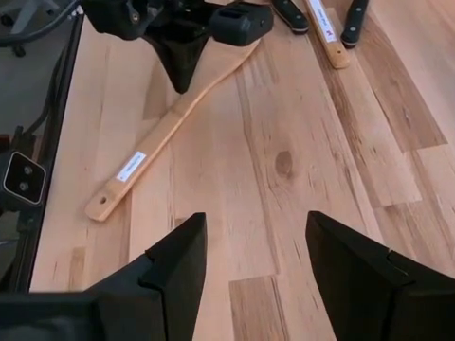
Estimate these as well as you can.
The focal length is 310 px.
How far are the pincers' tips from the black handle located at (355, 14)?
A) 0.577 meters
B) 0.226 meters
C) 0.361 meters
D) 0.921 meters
C
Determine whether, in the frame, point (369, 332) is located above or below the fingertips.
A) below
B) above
A
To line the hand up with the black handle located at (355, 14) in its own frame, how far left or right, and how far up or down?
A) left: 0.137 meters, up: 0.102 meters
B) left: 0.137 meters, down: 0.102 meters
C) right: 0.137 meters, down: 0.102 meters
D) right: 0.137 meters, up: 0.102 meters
D
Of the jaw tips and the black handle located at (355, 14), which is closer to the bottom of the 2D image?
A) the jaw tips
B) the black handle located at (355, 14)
A
